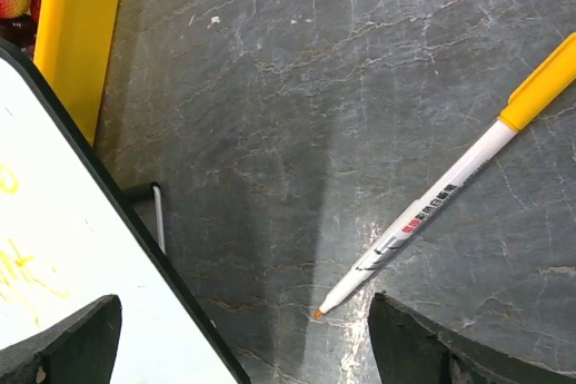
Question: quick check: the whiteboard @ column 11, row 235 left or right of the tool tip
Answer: Left.

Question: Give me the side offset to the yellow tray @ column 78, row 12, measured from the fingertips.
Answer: Left 12.3 centimeters.

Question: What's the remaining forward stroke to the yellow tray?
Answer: About 26.2 centimeters.

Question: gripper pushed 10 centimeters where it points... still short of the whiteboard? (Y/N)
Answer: N.

